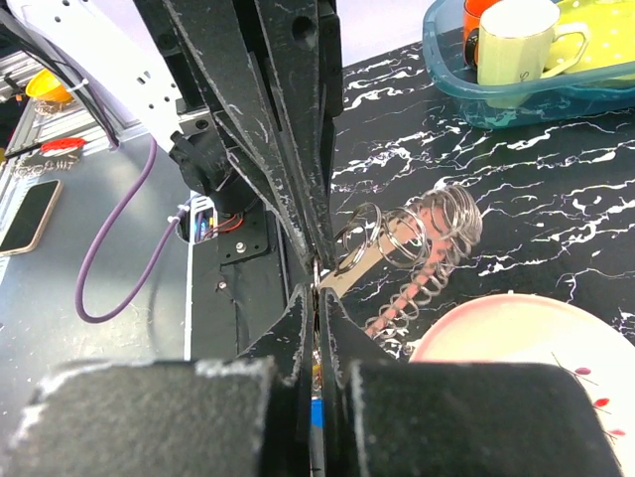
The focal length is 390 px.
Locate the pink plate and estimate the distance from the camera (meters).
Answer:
(517, 348), 0.357 meters

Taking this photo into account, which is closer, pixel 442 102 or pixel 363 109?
pixel 442 102

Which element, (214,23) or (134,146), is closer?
(214,23)

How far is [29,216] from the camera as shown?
2.205 ft

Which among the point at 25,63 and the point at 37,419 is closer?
the point at 37,419

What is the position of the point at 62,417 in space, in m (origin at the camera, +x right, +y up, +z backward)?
(-0.021, -0.014, -0.031)

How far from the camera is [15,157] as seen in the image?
823 mm

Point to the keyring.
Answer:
(437, 225)

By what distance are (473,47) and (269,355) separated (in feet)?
1.813

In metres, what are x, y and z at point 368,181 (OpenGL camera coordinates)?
(0.063, 0.082, -0.523)

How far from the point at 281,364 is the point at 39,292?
2.140ft

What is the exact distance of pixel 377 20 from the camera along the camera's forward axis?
0.672m

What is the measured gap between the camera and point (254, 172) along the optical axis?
0.570 feet

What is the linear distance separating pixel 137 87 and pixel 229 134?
0.304 m

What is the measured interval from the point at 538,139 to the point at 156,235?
1.769 ft

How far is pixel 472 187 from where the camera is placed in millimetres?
474

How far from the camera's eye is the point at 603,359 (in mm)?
333

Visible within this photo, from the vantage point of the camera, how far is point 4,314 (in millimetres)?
572

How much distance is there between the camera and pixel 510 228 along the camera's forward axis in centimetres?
43.2
